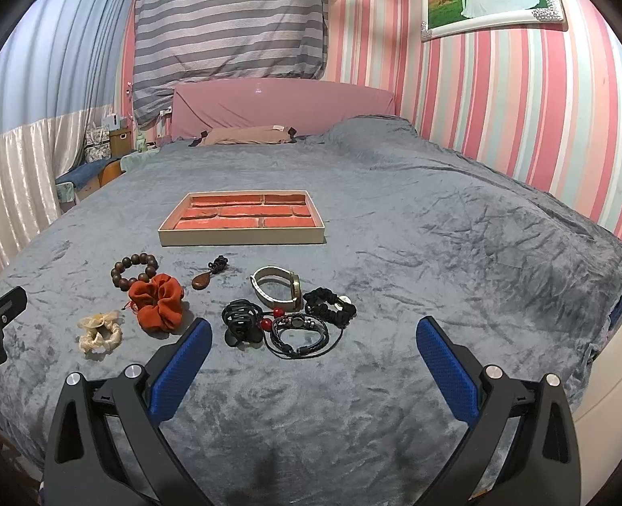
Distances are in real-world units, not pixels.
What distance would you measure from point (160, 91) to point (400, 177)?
215.6 cm

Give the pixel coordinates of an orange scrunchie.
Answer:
[157, 301]

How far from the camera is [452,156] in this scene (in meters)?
1.119

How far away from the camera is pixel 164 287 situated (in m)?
0.266

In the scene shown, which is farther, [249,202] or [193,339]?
[249,202]

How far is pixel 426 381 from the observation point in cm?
23.9

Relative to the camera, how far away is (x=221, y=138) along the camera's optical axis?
5.302 feet

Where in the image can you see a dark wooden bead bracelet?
[134, 271]

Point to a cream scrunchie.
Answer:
(100, 332)

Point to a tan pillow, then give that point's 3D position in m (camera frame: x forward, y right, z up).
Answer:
(248,134), at (1.721, -0.486, 0.907)

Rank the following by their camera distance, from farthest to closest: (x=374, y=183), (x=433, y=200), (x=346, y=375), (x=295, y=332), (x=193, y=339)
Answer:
(x=374, y=183), (x=433, y=200), (x=295, y=332), (x=346, y=375), (x=193, y=339)

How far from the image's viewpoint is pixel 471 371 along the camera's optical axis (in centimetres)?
6.8

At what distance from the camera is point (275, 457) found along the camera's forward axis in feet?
0.532

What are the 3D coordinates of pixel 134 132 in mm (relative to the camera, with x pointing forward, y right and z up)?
(1750, -1716, 1161)

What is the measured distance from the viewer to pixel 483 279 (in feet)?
1.311

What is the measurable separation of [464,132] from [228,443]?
1.697 meters

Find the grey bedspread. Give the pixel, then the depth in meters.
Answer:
[432, 243], 0.497 meters

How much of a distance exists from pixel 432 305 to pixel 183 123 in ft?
7.368

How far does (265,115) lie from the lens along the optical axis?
1825mm

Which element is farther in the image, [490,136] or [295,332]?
[490,136]

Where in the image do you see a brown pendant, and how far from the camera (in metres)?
[203, 278], 0.357 metres

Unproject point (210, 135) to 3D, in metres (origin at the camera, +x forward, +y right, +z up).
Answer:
(1.682, -0.792, 0.920)

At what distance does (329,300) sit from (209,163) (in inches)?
39.74
